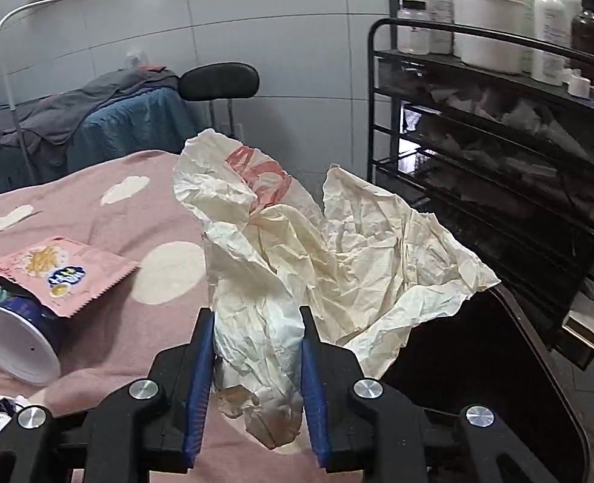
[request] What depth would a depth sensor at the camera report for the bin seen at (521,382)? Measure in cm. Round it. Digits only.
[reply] 30
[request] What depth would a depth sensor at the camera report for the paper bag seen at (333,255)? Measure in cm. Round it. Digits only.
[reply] 15
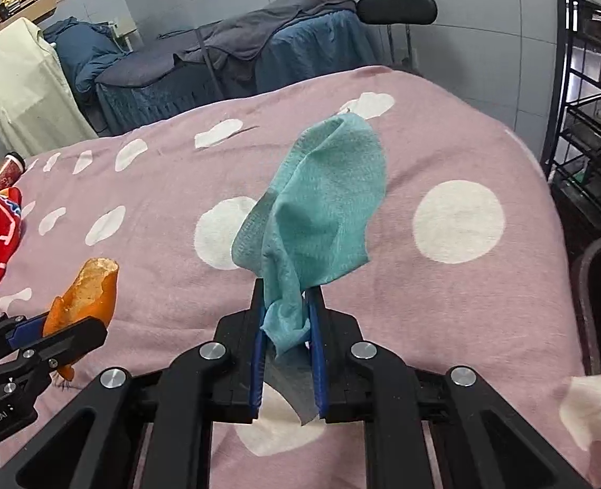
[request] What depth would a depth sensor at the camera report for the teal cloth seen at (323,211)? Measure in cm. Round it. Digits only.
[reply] 10
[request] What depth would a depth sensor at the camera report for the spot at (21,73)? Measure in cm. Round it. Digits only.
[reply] 92
